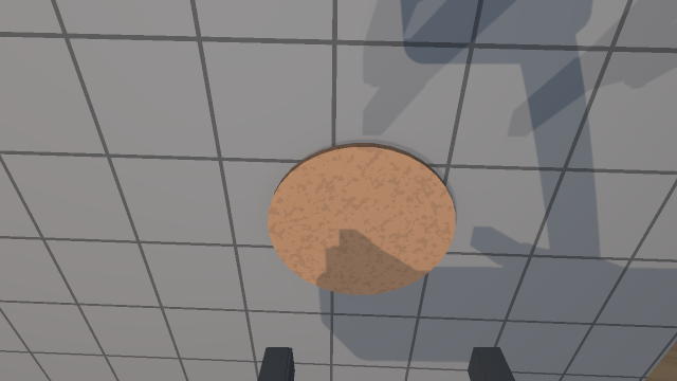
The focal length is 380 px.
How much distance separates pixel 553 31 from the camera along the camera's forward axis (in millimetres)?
136

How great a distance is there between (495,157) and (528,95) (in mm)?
28

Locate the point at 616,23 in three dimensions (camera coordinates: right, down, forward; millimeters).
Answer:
(98, -59, 134)

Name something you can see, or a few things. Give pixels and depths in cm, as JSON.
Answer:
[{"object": "coaster", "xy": [361, 219], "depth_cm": 18.0}]

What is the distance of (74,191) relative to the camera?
0.595 ft

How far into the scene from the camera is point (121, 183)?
0.178 m

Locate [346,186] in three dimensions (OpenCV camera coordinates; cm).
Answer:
(0.4, -0.2, 17.0)

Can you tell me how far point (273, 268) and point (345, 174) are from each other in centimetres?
7.3

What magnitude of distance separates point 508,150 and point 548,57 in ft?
0.128

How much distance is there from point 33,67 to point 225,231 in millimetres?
103

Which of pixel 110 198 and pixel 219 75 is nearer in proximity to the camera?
pixel 219 75

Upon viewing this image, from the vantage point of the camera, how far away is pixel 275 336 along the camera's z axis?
0.236 m

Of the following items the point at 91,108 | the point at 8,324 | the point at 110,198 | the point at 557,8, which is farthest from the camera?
the point at 8,324

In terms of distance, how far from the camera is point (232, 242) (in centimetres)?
19.6

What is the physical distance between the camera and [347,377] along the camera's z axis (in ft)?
0.846

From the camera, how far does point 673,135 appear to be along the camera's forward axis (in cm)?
15.6

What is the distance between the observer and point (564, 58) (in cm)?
14.1
